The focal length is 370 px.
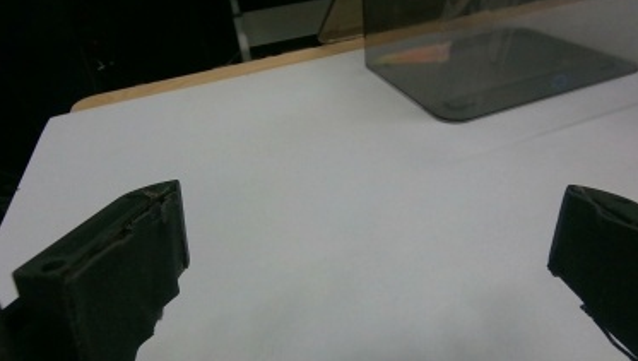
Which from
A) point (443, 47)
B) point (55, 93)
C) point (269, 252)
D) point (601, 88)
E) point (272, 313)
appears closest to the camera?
point (272, 313)

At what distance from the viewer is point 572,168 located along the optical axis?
237 millimetres

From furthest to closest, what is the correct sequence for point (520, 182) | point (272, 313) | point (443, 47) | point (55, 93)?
point (55, 93) → point (443, 47) → point (520, 182) → point (272, 313)

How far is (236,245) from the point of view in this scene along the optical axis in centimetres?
21.6

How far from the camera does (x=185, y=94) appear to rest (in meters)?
0.393

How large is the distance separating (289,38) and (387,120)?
152.2 centimetres

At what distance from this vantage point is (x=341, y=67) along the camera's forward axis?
0.412m

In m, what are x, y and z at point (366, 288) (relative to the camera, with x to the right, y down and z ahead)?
(0.024, 0.053, 0.183)

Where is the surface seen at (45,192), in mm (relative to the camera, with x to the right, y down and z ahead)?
(-200, 9, 278)

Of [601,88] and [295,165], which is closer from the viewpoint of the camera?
[295,165]

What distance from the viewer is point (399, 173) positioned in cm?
25.2

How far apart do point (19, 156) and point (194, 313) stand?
5.086 ft

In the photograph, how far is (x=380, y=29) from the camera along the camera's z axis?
0.344m

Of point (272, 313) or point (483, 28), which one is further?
point (483, 28)

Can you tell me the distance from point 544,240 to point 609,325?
0.137 meters

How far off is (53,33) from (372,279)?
4.598 ft

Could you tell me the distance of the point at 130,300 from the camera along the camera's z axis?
6.7 centimetres

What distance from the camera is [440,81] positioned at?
0.285m

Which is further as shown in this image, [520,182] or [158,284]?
[520,182]

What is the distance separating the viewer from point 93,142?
1.082 feet

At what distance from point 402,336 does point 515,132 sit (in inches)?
7.58

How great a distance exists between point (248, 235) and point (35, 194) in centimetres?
17.6

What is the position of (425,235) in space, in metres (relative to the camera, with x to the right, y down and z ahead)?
(0.060, 0.031, 0.206)
